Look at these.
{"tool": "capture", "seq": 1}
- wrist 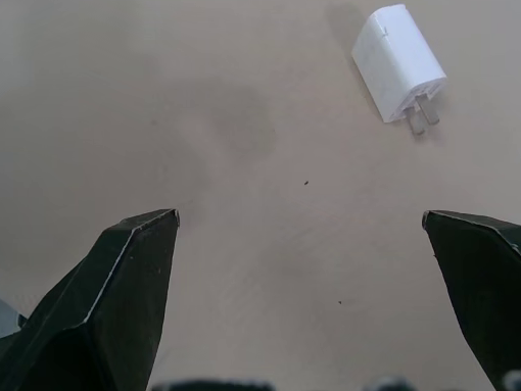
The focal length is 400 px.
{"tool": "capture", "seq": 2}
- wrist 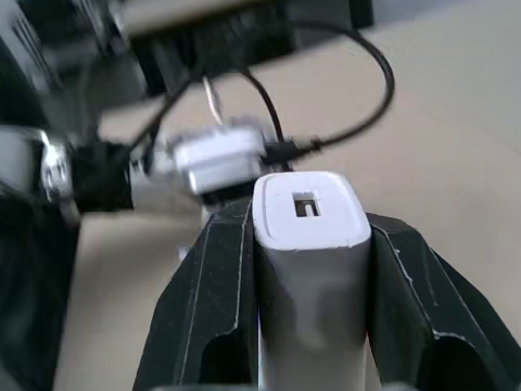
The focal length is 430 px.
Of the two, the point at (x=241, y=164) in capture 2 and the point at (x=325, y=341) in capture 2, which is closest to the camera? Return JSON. {"result": "point at (x=325, y=341) in capture 2"}
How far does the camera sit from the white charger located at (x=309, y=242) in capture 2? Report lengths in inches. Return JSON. {"result_in": 3.0}
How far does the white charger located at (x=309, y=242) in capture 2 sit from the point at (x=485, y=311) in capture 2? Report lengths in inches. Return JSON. {"result_in": 1.1}
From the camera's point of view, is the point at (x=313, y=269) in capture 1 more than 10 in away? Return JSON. {"result": false}
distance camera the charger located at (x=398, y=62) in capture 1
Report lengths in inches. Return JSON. {"result_in": 6.7}
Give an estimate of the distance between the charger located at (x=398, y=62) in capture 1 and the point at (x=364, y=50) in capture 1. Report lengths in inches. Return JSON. {"result_in": 0.9}
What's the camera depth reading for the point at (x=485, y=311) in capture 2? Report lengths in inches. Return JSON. {"result_in": 2.5}
